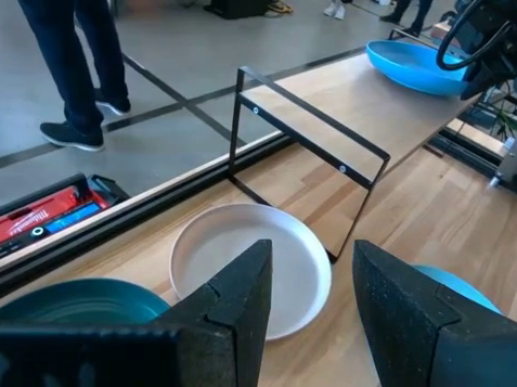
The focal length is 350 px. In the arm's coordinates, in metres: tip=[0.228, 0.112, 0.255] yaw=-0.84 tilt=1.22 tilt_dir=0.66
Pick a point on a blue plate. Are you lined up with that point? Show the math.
Blue plate: pixel (86, 300)
Where the gripper would land if lowered straight down: below the picture
Error right in the picture ≈ -0.160 m
Error up in the picture ≈ 0.122 m
Picture right, in the arm's axes = (cos(yaw), sin(yaw)) = (cos(-0.84), sin(-0.84)) = (0.667, -0.745)
Picture up, in the arm's axes = (-sin(yaw), cos(yaw)) = (0.745, 0.667)
Move = error right × picture right + error up × picture up = -0.160 × (0.667, -0.745) + 0.122 × (0.745, 0.667) = (-0.016, 0.201) m
Target = tip + move = (0.228, 0.112) + (-0.016, 0.201) = (0.212, 0.313) m
Length of the move = √((-0.016)² + 0.201²) = 0.202 m
Lined up (within 0.02 m)? 0.202 ≥ 0.02, so no
